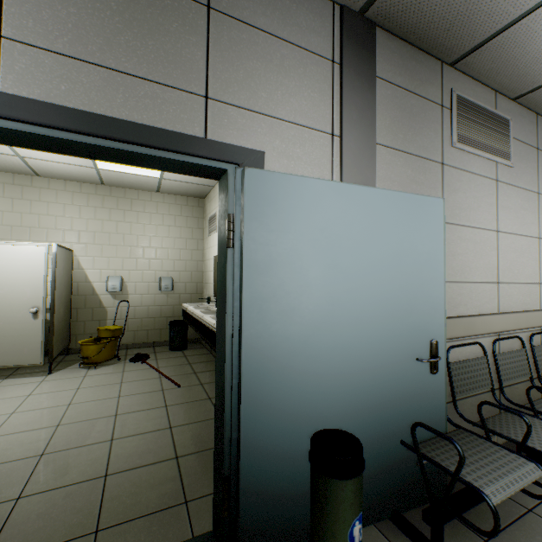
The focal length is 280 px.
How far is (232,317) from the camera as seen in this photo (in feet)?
4.77

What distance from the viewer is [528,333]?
2810 mm

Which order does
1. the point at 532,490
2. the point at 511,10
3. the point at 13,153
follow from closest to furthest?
1. the point at 511,10
2. the point at 532,490
3. the point at 13,153

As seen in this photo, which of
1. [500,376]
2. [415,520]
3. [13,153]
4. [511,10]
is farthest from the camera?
[13,153]

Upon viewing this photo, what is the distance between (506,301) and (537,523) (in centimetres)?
169

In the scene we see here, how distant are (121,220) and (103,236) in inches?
18.2

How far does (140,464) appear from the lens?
220 cm

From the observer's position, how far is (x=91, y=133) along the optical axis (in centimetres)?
120

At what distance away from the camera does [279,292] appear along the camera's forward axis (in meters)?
1.47

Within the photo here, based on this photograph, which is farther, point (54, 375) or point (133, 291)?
point (133, 291)

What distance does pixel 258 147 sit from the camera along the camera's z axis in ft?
5.13

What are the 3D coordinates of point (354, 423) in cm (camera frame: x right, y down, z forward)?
(49, 89, 162)

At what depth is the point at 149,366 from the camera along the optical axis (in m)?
4.58

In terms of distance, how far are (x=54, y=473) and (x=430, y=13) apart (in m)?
4.25

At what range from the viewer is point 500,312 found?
2591 millimetres

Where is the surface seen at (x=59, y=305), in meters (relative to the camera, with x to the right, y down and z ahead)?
(-3.41, 0.56, 4.49)

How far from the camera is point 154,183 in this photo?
17.7 feet

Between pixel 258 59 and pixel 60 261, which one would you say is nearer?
pixel 258 59

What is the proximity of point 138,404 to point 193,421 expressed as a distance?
810 millimetres

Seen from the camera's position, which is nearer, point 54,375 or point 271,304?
point 271,304

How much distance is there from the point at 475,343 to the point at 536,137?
245 centimetres

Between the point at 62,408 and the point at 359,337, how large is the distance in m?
3.41

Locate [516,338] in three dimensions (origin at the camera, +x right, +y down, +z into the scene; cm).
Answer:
(242, 66, 271)
